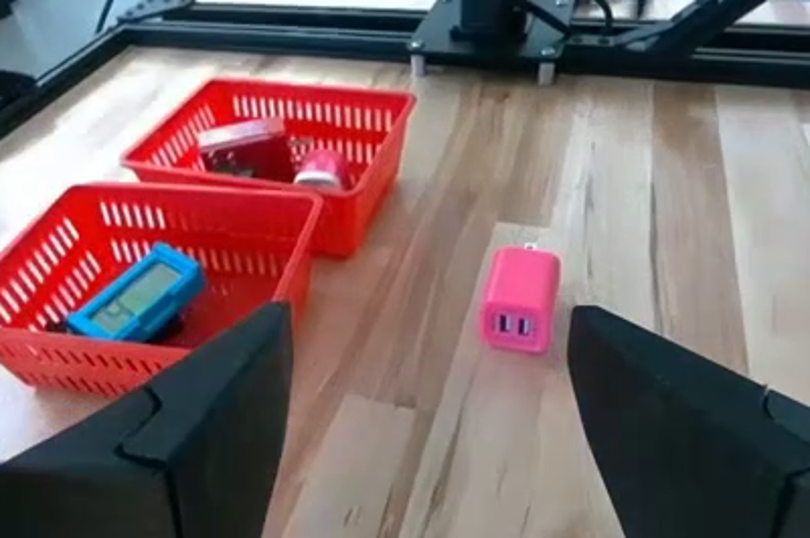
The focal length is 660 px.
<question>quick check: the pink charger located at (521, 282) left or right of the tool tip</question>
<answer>Looks like right.</answer>
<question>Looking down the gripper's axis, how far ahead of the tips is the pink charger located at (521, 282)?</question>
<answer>Still 189 millimeters.</answer>
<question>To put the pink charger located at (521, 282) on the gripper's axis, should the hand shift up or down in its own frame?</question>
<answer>Go down.</answer>
